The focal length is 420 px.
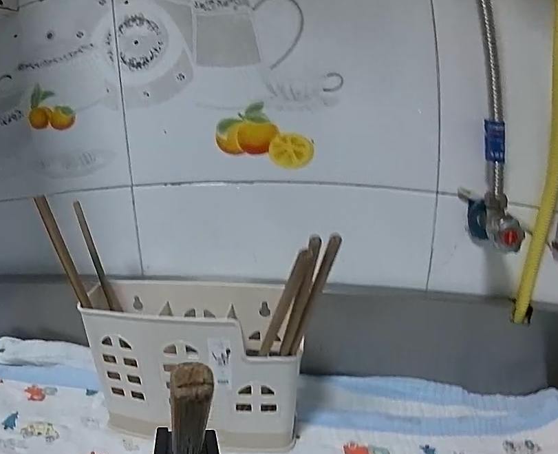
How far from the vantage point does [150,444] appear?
1.161 feet

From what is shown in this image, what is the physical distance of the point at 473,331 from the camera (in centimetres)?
44.1

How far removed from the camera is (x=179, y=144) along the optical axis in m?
0.442

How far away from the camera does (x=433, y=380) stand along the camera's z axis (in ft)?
1.503

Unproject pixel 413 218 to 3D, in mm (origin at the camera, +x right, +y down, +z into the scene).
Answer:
(144, -15, 443)

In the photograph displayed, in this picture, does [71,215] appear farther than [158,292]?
Yes

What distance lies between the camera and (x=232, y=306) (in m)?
0.381

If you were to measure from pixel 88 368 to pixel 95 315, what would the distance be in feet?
0.576

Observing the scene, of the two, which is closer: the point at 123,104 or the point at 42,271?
the point at 123,104

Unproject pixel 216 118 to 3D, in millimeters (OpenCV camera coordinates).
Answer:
(-60, -114, 432)

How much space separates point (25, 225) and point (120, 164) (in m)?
0.163

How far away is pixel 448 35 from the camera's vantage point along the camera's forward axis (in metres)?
0.388

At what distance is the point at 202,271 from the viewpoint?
18.79 inches

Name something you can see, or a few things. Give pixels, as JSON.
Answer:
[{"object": "chopstick", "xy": [190, 412]}]

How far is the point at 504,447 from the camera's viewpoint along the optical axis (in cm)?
35.9

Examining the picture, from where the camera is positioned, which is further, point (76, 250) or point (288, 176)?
point (76, 250)

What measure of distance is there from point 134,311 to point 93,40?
0.306m

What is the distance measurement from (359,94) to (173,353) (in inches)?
12.12
